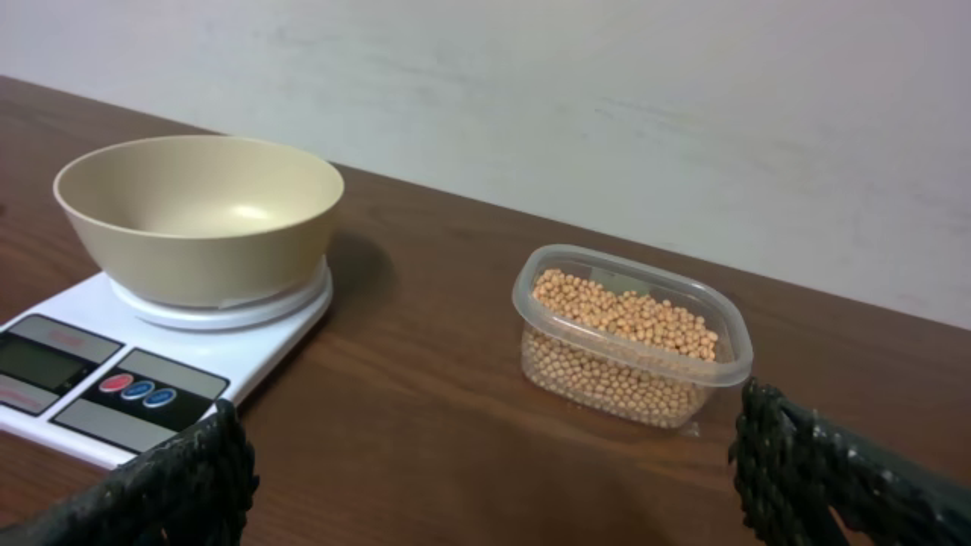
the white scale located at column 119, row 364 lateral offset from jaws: left 212 millimeters
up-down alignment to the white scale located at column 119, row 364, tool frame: down 97 millimeters
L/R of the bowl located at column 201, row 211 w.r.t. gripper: left
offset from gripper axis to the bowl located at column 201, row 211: left 225 millimeters, then down 48 millimeters
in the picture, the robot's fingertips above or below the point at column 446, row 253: below
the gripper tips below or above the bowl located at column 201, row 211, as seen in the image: below
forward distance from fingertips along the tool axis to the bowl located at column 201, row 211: 301 millimeters
